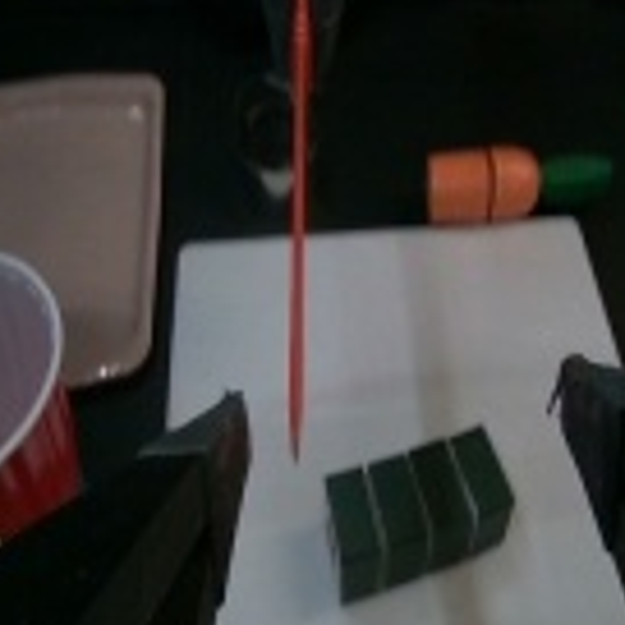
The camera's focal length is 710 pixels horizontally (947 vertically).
farthest of point (34, 209) and point (535, 443): point (34, 209)
measured distance point (365, 259) to point (314, 351): 0.08 m
depth of point (75, 319): 0.49 m
point (314, 351) z distance from camera: 0.49 m
point (365, 259) observed depth: 0.54 m
point (420, 273) depth from viewpoint: 0.53 m
point (103, 130) observed depth: 0.60 m
